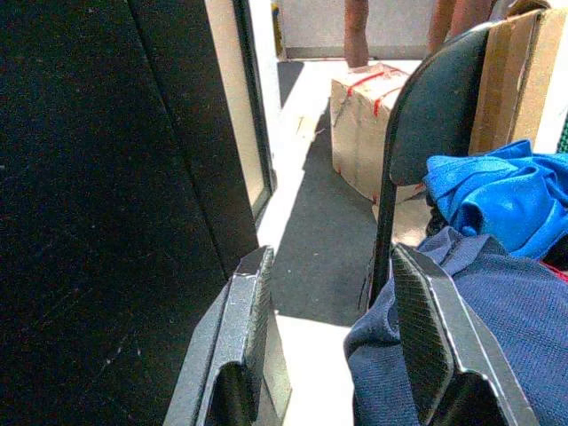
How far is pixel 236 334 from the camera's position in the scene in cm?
7.3

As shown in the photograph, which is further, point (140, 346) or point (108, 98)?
point (140, 346)

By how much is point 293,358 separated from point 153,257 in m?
0.711

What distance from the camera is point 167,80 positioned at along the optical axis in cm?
23.9

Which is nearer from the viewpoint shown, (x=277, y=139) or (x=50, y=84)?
(x=50, y=84)

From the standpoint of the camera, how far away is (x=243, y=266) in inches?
3.71

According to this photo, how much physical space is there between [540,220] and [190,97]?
0.258 m

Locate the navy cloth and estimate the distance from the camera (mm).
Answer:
[497,310], 175 mm

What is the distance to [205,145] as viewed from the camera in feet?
0.995

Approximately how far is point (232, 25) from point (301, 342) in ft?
2.600

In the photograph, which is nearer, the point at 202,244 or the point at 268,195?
the point at 202,244

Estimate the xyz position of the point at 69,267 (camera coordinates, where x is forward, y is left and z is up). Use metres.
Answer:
(0.162, 0.098, -0.024)

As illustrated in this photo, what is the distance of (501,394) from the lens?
61mm

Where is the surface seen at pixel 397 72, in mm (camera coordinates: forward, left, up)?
(1067, -324, 417)

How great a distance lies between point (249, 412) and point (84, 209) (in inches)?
5.37

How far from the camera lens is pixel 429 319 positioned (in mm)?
77

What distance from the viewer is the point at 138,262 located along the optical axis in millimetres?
212

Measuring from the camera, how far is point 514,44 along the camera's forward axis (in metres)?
0.313
